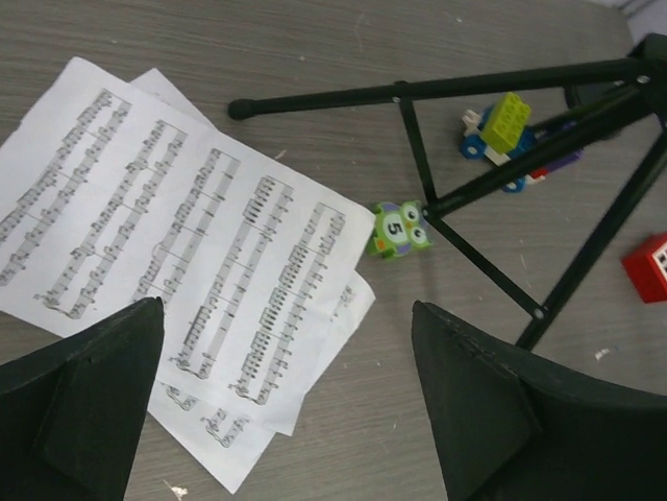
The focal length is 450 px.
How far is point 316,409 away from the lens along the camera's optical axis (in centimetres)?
37.8

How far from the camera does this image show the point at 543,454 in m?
0.07

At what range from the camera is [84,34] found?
1.209ft

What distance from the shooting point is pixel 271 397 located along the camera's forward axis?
0.36 meters

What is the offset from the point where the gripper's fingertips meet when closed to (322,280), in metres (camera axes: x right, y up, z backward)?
(0.005, -0.008, -0.260)

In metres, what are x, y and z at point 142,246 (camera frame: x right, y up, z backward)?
(-0.152, 0.003, -0.344)

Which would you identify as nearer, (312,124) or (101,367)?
(101,367)

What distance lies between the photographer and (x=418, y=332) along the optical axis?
14.2 cm

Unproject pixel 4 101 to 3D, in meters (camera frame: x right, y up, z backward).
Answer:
(-0.255, 0.115, -0.325)

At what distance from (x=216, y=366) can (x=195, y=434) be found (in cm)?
5.1

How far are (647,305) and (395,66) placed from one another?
45.3 centimetres

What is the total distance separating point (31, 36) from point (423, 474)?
504mm

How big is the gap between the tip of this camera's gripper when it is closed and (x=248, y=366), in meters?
0.23

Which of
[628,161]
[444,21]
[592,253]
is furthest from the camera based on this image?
[628,161]

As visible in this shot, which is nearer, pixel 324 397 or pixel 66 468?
pixel 66 468

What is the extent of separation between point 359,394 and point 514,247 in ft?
0.87

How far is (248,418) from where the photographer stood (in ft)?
1.14

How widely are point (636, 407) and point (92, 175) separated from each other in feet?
1.22

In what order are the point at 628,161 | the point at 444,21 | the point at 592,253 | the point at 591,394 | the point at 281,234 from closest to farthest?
the point at 591,394, the point at 592,253, the point at 281,234, the point at 444,21, the point at 628,161

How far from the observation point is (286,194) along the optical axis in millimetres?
415

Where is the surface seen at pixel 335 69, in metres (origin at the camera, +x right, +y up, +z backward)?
(0.001, 0.195, -0.487)

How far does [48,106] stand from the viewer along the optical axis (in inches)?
13.32

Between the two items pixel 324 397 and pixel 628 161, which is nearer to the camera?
pixel 324 397

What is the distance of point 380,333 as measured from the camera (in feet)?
1.40

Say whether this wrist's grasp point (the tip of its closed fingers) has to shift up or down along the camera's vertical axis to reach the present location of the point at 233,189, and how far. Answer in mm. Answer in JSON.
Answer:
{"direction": "up", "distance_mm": 73}

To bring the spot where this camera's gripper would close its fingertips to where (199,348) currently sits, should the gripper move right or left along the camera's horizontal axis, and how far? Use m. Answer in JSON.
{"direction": "left", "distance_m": 0.090}

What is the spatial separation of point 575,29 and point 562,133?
1.703ft
